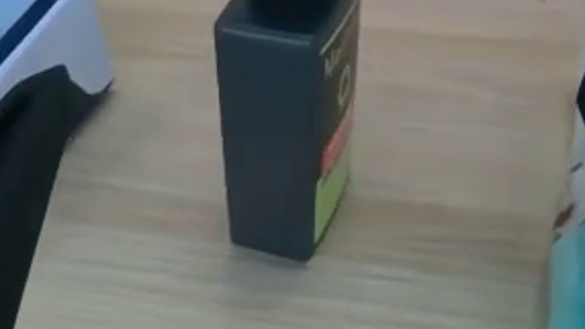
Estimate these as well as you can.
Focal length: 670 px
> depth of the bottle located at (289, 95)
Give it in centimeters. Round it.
21cm.
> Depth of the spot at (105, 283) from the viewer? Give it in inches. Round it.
10in.
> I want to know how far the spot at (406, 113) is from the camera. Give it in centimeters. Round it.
34cm.
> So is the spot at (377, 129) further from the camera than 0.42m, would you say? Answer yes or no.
No.
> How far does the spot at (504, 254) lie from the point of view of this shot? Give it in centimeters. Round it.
27cm.
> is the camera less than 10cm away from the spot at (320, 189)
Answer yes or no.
No.
